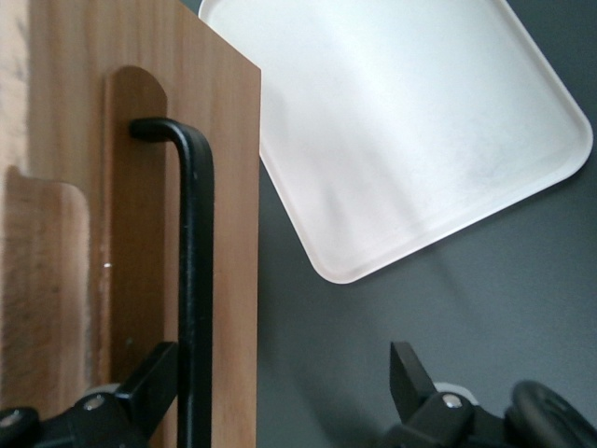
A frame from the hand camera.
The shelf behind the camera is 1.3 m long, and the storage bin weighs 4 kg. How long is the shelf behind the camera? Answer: The shelf behind the camera is 1.3 m long.
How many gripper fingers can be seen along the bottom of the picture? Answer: Two gripper fingers can be seen.
How far is the handle @ (196, 280) located from the surface at (61, 36)? Answer: About 9.9 centimetres.
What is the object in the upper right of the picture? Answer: It is a white, shallow tray with rounded corners.
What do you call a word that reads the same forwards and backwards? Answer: A palindrome
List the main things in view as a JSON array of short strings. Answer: ["wooden panel", "black bar handle", "white tray", "dark grey surface", "black gripper fingers"]
